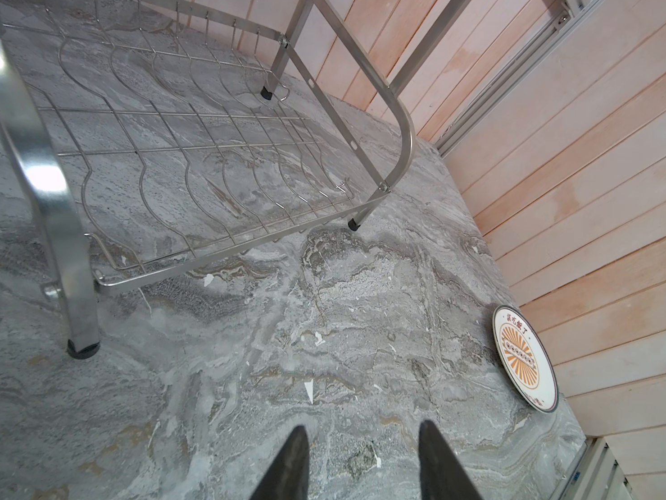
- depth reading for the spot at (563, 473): 405 mm
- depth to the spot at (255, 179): 370 mm
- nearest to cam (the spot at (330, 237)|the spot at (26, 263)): The spot at (26, 263)
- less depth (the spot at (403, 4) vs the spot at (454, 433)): The spot at (454, 433)
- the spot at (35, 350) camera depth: 203 mm
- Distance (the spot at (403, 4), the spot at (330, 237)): 414 mm
